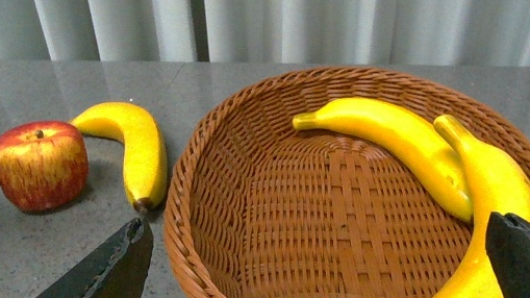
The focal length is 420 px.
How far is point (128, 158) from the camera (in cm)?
35.3
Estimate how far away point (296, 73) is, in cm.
42.2
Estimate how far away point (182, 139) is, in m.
0.44
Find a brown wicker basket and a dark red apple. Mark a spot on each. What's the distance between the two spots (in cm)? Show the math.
Brown wicker basket: pixel (308, 244), depth ≈ 29.5 cm
Dark red apple: pixel (40, 157), depth ≈ 31.9 cm
Gap across the image ≈ 21.4 cm
Depth gap = 31.9 − 29.5 = 2.4 cm
Distance = √(gap across the image² + depth gap²) = √(21.4² + 2.4²) = 21.5 cm
